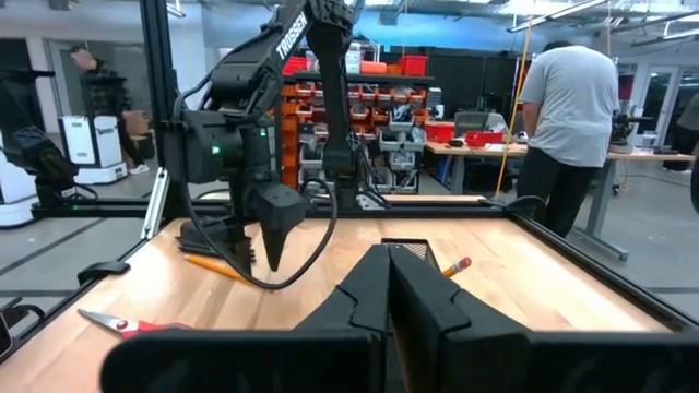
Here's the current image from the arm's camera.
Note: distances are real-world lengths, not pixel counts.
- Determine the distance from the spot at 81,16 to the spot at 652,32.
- around 6.62 m
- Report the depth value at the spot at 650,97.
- around 4.24 m
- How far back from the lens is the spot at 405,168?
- around 2.24 m
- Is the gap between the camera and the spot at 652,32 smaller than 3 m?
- no
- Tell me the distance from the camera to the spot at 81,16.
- around 3.85 m
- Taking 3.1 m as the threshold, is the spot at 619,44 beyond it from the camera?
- yes
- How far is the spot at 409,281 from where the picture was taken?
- around 0.08 m
